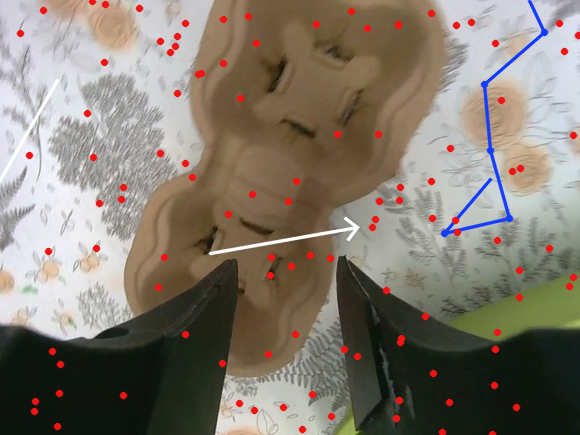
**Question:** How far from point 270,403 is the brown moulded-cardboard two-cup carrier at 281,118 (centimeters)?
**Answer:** 21.9 centimeters.

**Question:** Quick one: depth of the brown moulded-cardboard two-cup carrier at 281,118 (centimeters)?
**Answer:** 20.4 centimeters.

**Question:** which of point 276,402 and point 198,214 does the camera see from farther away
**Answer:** Point 276,402.

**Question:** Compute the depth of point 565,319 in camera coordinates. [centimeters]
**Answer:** 16.9 centimeters.

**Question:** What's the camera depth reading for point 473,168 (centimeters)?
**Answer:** 22.9 centimeters.

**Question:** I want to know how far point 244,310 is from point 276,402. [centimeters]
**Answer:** 10.5 centimeters.

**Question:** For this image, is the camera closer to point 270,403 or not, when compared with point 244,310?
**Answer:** No.

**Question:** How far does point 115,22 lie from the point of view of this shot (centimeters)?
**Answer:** 22.9 centimeters.

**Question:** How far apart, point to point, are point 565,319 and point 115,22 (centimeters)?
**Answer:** 30.8 centimeters.

